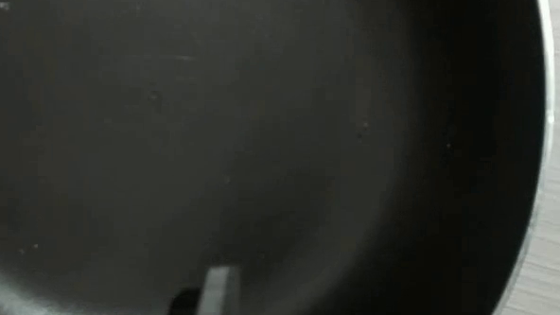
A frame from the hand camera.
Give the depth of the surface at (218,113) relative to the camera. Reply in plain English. The surface at (218,113) is at a depth of 27.1 cm.
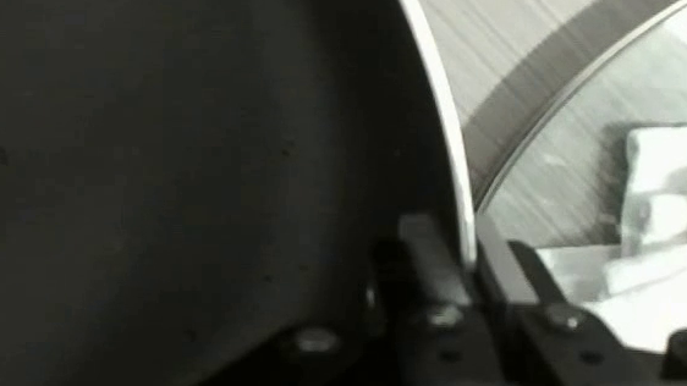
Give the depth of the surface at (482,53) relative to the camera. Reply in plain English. The surface at (482,53) is at a depth of 24.0 cm.
